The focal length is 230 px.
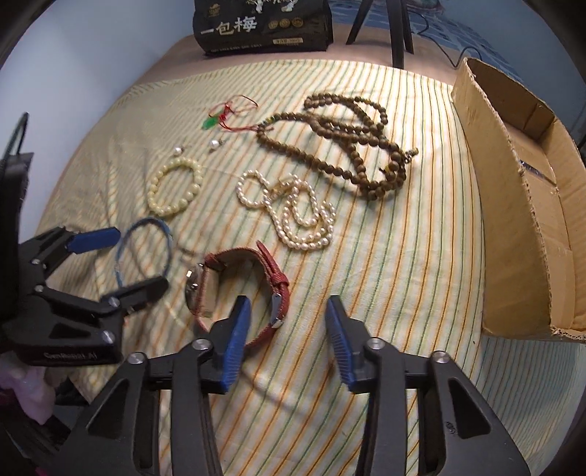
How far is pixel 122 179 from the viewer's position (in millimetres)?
198

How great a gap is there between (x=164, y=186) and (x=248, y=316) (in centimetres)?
14.6

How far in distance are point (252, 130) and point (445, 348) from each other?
223 mm

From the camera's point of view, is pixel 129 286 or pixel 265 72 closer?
pixel 129 286

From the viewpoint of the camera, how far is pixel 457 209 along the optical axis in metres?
0.13

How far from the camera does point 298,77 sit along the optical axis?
8.29 inches

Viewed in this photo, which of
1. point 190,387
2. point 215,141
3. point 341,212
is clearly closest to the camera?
point 190,387

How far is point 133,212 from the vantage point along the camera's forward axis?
17.6 cm

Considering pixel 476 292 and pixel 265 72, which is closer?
pixel 476 292

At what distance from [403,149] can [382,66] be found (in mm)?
159

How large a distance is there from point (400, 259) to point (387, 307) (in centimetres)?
3.0

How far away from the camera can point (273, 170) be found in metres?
0.16

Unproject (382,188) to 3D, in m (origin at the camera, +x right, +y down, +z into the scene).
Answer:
(0.061, -0.036, 0.135)

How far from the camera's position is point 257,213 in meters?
0.15

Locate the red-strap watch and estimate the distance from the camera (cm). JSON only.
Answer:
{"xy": [238, 289], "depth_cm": 13.5}

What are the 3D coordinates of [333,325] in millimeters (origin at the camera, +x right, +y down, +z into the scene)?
(21, 38, 98)

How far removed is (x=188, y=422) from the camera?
4.0cm

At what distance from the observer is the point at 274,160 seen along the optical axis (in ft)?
0.54
